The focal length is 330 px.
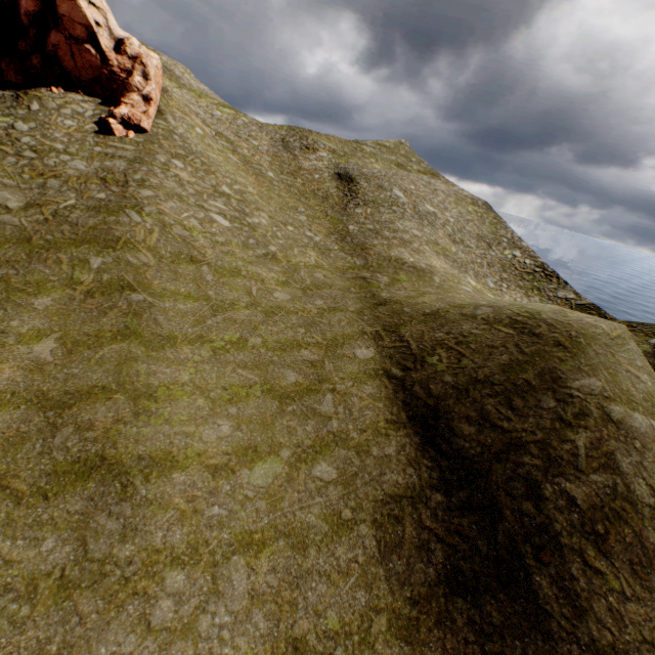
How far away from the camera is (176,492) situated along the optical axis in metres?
11.9

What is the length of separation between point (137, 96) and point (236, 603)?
35.9 metres

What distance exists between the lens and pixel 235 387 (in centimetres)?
1563

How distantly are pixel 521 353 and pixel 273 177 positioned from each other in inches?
1241

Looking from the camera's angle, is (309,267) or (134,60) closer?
(309,267)

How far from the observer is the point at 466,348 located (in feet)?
56.5

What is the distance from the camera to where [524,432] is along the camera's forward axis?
45.0ft

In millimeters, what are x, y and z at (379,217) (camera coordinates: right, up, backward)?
(5533, 11779, -35062)

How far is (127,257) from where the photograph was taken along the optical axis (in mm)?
18266

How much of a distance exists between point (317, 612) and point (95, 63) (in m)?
39.1

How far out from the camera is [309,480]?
13570 millimetres

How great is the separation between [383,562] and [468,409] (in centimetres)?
711

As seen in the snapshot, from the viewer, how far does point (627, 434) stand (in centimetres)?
1338

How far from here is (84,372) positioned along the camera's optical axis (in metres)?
13.9

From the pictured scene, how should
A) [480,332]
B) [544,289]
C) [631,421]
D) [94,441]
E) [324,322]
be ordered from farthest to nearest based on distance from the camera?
[544,289], [324,322], [480,332], [631,421], [94,441]

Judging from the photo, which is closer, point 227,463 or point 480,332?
point 227,463

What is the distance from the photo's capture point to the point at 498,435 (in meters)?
13.8

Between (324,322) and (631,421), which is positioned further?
(324,322)

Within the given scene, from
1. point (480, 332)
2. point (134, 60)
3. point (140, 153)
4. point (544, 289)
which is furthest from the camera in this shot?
point (544, 289)

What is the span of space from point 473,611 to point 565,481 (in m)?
5.76

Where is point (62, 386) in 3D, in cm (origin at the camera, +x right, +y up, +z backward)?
(-1077, -239, -1333)

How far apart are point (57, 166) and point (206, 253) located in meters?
11.5

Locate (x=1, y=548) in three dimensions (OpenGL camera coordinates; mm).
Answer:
(-9829, -6650, -9875)
